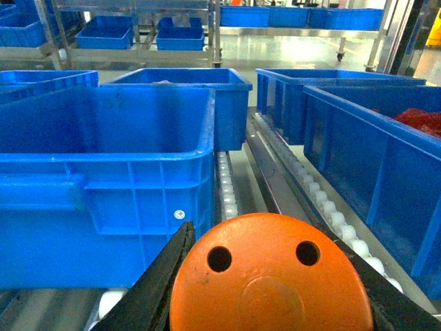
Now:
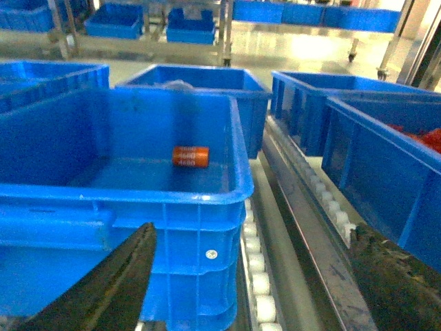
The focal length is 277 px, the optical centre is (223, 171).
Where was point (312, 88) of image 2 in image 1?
[290, 78]
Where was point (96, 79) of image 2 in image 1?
[85, 83]
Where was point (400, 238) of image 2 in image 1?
[371, 206]
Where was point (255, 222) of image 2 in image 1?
[237, 204]
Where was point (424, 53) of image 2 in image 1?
[400, 42]
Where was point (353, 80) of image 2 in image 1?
[335, 73]
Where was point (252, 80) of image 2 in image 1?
[235, 76]
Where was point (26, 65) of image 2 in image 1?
[17, 75]
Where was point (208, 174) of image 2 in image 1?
hidden
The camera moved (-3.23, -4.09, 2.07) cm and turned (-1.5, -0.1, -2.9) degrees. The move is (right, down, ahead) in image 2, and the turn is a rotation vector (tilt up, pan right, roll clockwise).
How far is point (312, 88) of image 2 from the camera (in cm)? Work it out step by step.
In image 1: (290, 78)
Lens distortion: small
Corrected for the turn = (290, 78) rotated by (1.5, 0.1, 2.9) degrees = (296, 73)
Parallax in x = 296 - 312 = -16 px
Pixels from centre = 296 - 223 = 73 px
Depth = (focal length * move right - pixels from centre * move ahead) / parallax = (277 * (-3.23) - 73 * 2.07) / (-16) = (-894.71 - 151.11) / (-16) = -1045.82 / (-16) = 65.4 cm
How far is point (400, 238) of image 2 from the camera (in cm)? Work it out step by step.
In image 1: (371, 206)
Lens distortion: small
Corrected for the turn = (371, 206) rotated by (1.5, 0.1, 2.9) degrees = (369, 206)
Parallax in y = 206 - 238 = -32 px
Pixels from centre = 206 - 171 = 35 px
Depth = (focal length * move down - pixels from centre * move ahead) / parallax = (277 * (-4.09) - 35 * 2.07) / (-32) = (-1132.93 - 72.45) / (-32) = -1205.38 / (-32) = 37.7 cm
